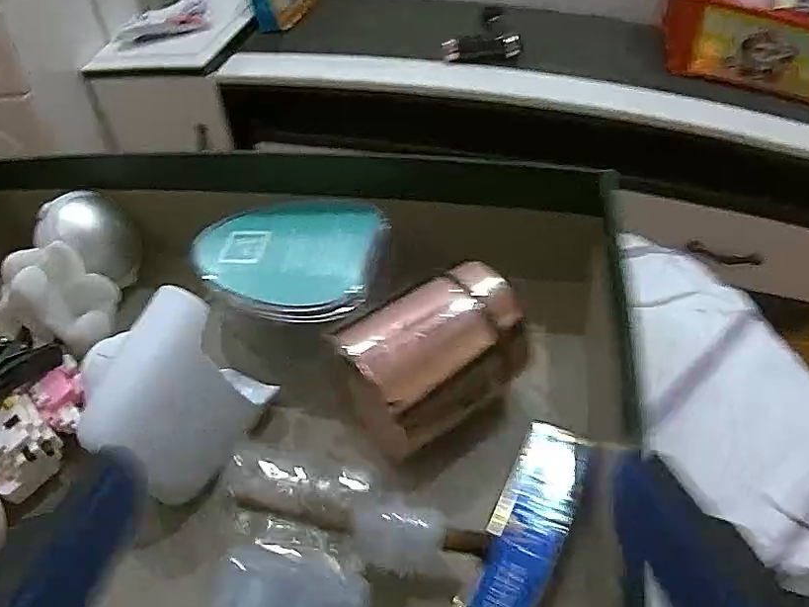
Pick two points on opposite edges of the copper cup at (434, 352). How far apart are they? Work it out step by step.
True span ≈ 4.1 cm
Opposite edges: (403, 296), (469, 414)
Span in the image = sqrt((469 - 403)^2 + (414 - 296)^2) = 135 px
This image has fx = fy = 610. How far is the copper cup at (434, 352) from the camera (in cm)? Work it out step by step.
Distance = focal length * true span / span in the image = 610 * 4.1 / 135 = 18.5 cm
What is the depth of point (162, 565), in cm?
17.2
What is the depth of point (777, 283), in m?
0.968
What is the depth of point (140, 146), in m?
1.188
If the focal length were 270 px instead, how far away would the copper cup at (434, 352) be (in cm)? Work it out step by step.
Distance = focal length * true span / span in the image = 270 * 4.1 / 135 = 8.2 cm
